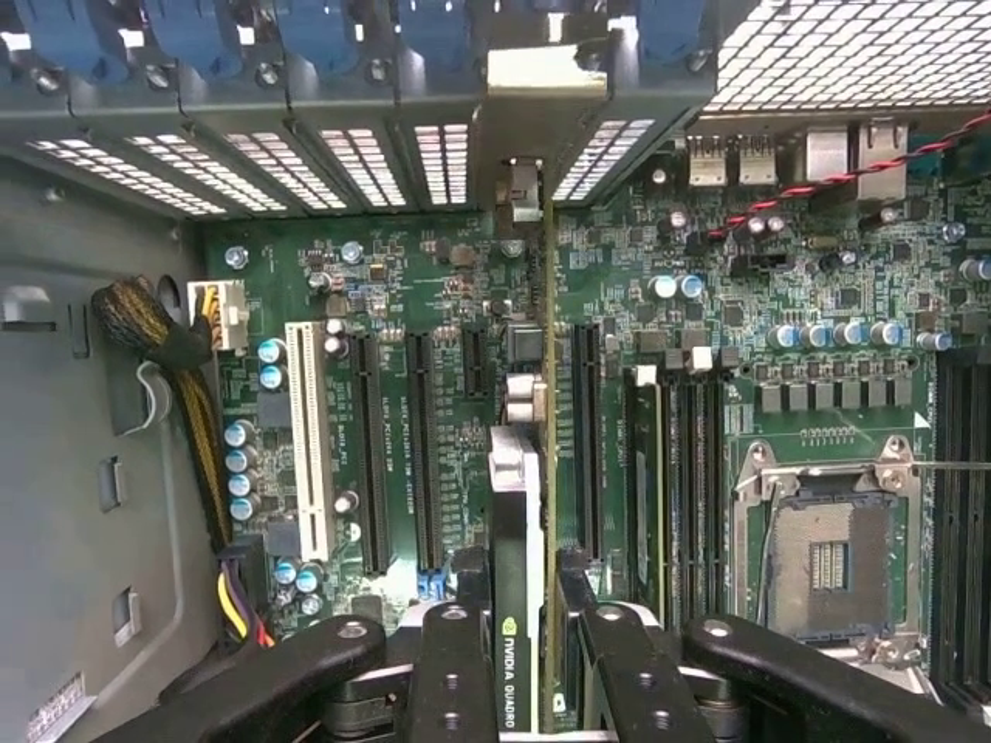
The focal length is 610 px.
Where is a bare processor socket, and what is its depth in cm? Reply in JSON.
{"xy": [827, 567], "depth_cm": 24.1}
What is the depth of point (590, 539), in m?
0.234
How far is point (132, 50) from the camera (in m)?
0.110
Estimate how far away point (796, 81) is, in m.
0.166
